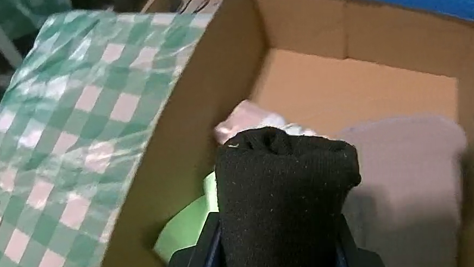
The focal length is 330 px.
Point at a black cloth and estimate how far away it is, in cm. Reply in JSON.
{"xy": [282, 187], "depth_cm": 10.0}
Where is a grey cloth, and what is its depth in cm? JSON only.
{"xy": [404, 209], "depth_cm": 23.4}
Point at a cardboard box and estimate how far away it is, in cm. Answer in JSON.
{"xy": [331, 52], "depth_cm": 34.4}
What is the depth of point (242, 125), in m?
0.285
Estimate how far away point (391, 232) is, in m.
0.226
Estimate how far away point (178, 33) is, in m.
0.392
